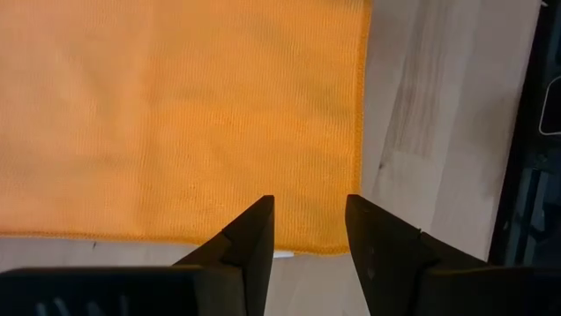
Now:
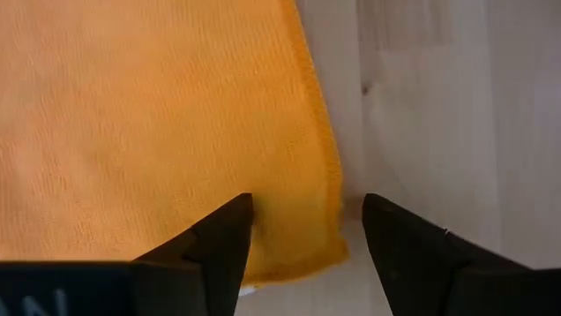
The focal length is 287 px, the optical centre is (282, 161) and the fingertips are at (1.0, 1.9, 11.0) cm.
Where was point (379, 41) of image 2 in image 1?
[395, 144]
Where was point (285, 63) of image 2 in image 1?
[349, 136]
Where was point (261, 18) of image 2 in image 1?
[343, 109]
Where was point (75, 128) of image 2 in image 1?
[211, 129]
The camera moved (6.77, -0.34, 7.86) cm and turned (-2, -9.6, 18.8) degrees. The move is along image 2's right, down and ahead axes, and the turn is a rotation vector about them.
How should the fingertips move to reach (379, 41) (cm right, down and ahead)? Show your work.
Match in image 1: (395, 144)
Lens distortion: small
Without the rotation = (395, 144) rotated by (2, 9.6, -18.8) degrees = (440, 85)
Shift in x = 440 − 379 = 61 px
Pixels from centre = 440 − 282 = 158 px
Depth = (focal length × move right − pixels from centre × move ahead) / shift = (287 × 6.77 − 158 × 7.86) / 61 = (1942.99 − 1241.88) / 61 = 701.11 / 61 = 11.5 cm
Right of the camera = (x − centre x) × depth / focal length = (379 − 282) × 11.5 / 287 = 3.9 cm
Down from the camera = (y − centre y) × depth / focal length = (41 − 161) × 11.5 / 287 = -4.8 cm
From the fingertips = (right, down, depth) − fingertips = (3.9, -4.8, 11.5) − (1.0, 1.9, 11.0) = (2.9, -6.7, 0.5) cm
Between the fingers? no
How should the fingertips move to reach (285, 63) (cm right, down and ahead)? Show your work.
Match in image 1: (349, 136)
Lens distortion: small
Without the rotation = (349, 136) rotated by (2, 9.6, -18.8) degrees = (388, 95)
Shift in x = 388 − 285 = 103 px
Pixels from centre = 388 − 282 = 106 px
Depth = (focal length × move right − pixels from centre × move ahead) / shift = (287 × 6.77 − 106 × 7.86) / 103 = (1942.99 − 833.16) / 103 = 1109.83 / 103 = 10.8 cm
Right of the camera = (x − centre x) × depth / focal length = (285 − 282) × 10.8 / 287 = 0.1 cm
Down from the camera = (y − centre y) × depth / focal length = (63 − 161) × 10.8 / 287 = -3.7 cm
From the fingertips = (right, down, depth) − fingertips = (0.1, -3.7, 10.8) − (1.0, 1.9, 11.0) = (-0.9, -5.6, -0.2) cm
Between the fingers? no
